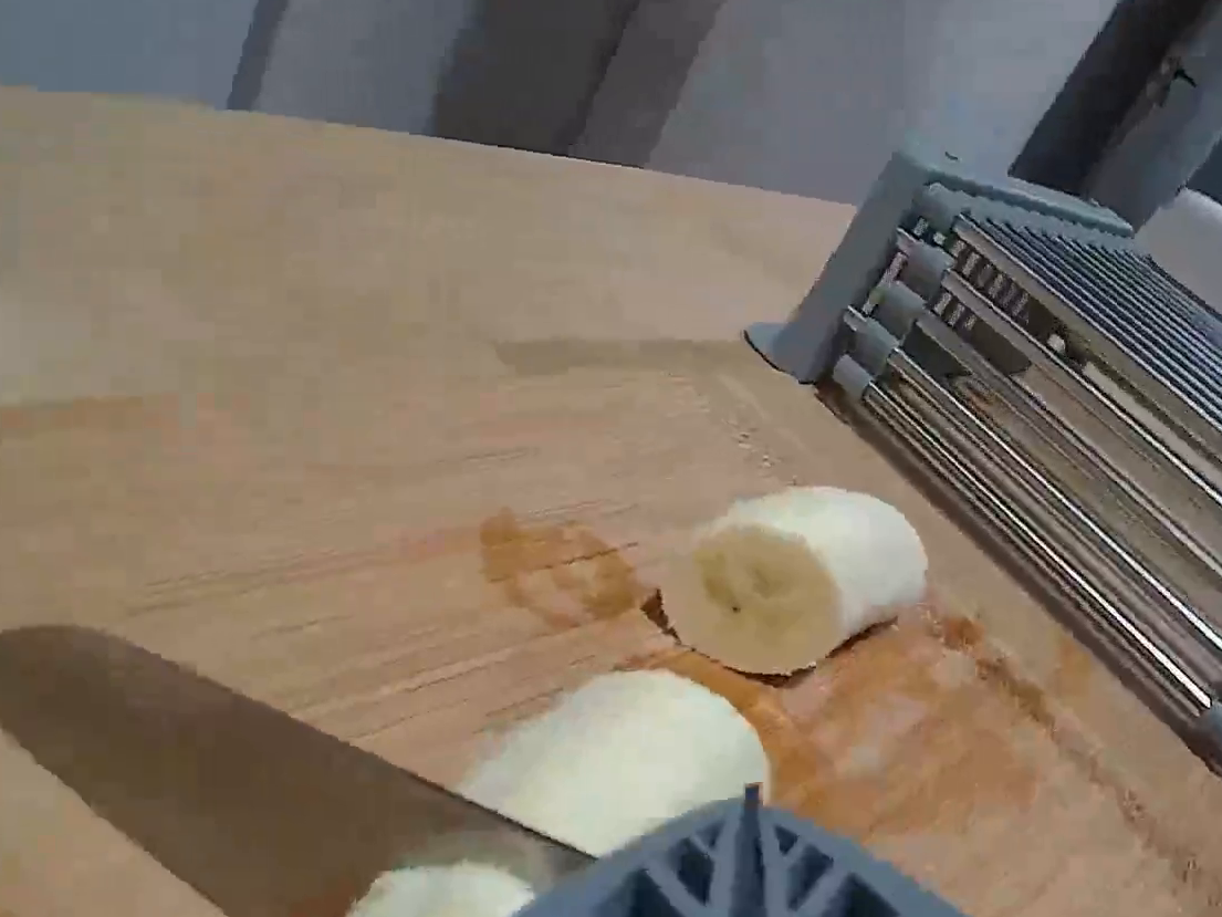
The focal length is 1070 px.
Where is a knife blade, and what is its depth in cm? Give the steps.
Pixel: (195, 753)
Edges: (206, 900), (294, 717)
Apparent size = √((294 - 206)² + (900 - 717)²) = 203 px
Physical size ≈ 2.5 cm
Depth = focal length · physical size / apparent size = 1070 · 2.5 / 203 = 13.2 cm
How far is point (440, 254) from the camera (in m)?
0.328
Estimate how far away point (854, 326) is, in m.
0.372
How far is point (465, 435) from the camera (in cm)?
22.9
